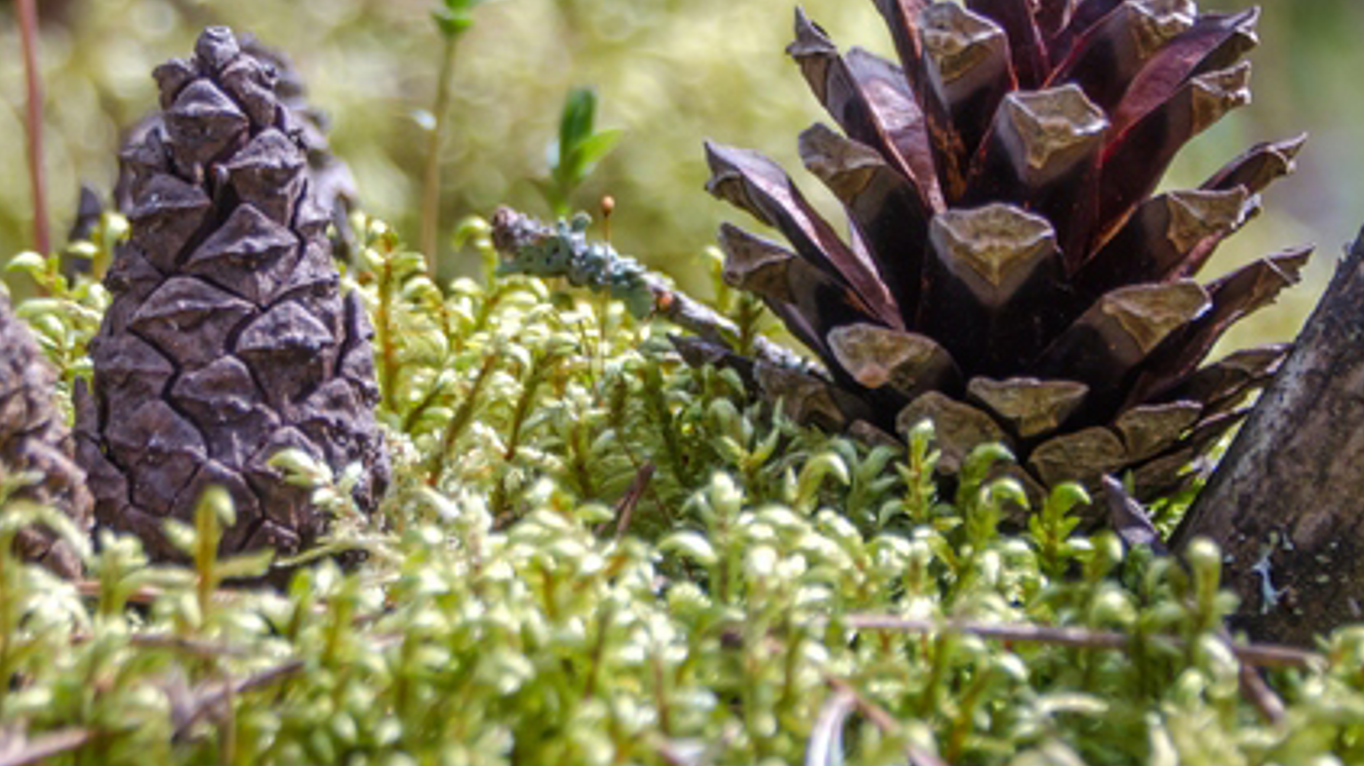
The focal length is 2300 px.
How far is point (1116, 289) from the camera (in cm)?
18.9
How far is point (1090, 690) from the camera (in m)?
0.174
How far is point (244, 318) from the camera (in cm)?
18.0
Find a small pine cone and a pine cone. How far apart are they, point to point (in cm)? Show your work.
Small pine cone: pixel (224, 321), depth ~ 18.0 cm
Pine cone: pixel (1026, 208), depth ~ 19.1 cm
Difference in the image plane ~ 6.6 cm
Depth difference = 19.1 - 18.0 = 1.1 cm
Straight-line distance = sqrt(difference in the image plane**2 + depth difference**2) = sqrt(6.6**2 + 1.1**2) = 6.7 cm
